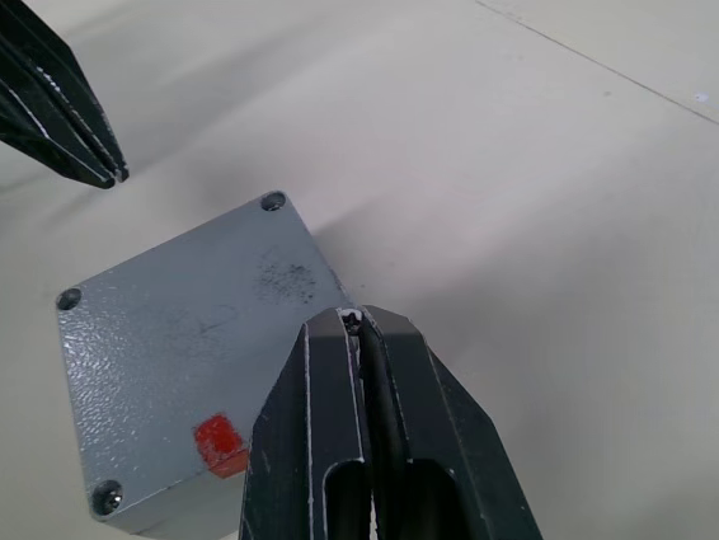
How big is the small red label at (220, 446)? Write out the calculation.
True size ≈ 1.3 cm
Endpoints: (205, 422), (237, 473)
Size in pixels = √((237 - 205)² + (473 - 422)²) = 60 px
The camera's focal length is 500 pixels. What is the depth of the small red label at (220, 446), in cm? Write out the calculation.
Depth = focal length × true size / size in pixels = 500 × 1.3 / 60 = 10.8 cm
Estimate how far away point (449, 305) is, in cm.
18.3
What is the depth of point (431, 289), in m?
0.188
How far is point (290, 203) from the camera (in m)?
0.146
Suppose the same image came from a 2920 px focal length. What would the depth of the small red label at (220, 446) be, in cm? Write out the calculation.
Depth = focal length × true size / size in pixels = 2920 × 1.3 / 60 = 63.3 cm
